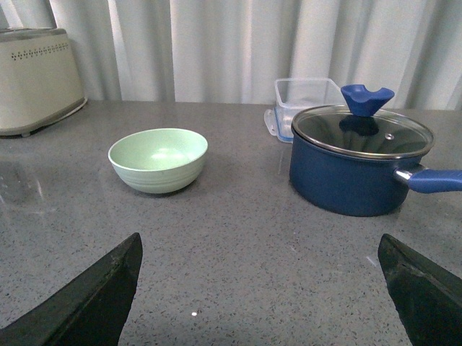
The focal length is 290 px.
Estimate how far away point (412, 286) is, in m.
0.083
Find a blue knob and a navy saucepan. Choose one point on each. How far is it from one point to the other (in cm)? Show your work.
Blue knob: pixel (367, 97), depth ≈ 33.8 cm
Navy saucepan: pixel (354, 176), depth ≈ 32.2 cm
Gap in the image plane ≈ 9.7 cm
Depth gap = 33.8 − 32.2 = 1.6 cm
Total distance = √(gap in the image plane² + depth gap²) = √(9.7² + 1.6²) = 9.8 cm
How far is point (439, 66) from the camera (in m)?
0.695
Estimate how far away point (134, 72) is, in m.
0.739
